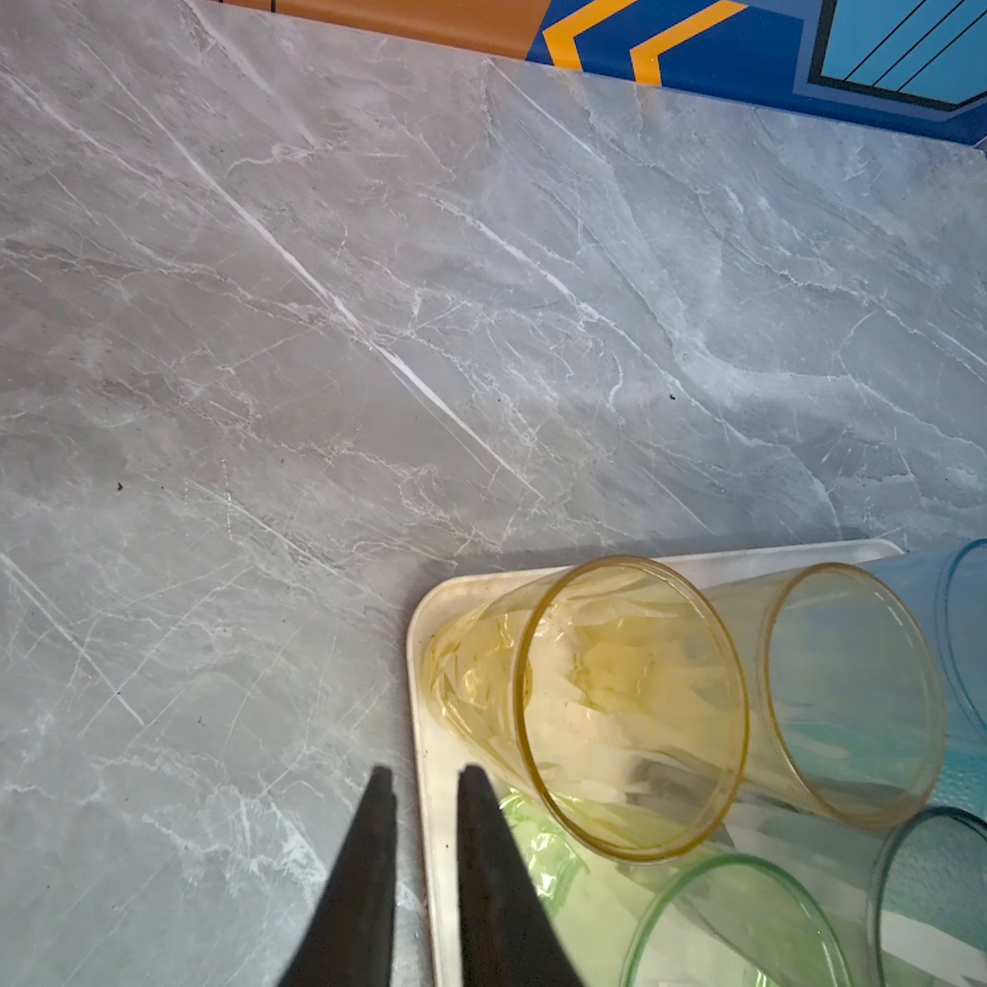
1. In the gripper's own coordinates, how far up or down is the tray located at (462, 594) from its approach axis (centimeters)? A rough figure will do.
down 10 cm
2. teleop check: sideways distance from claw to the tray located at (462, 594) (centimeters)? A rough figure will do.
right 2 cm
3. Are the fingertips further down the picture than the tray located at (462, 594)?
yes
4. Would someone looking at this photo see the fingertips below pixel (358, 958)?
no
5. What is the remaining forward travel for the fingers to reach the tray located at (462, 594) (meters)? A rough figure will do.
0.19 m
